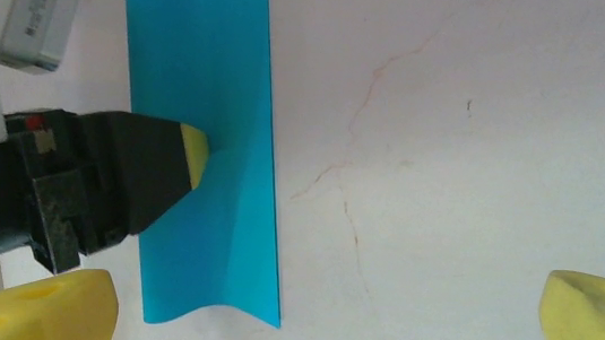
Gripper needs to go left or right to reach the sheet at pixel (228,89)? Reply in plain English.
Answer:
For the sheet at pixel (228,89), it's left.
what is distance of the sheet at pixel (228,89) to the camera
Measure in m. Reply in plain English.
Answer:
I'd say 0.257 metres.
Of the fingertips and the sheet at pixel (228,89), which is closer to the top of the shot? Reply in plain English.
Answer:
The sheet at pixel (228,89) is closer to the top edge than the fingertips.
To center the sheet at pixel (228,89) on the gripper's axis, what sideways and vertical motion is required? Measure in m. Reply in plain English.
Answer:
The gripper should go 0.057 metres left and 0.020 metres down.
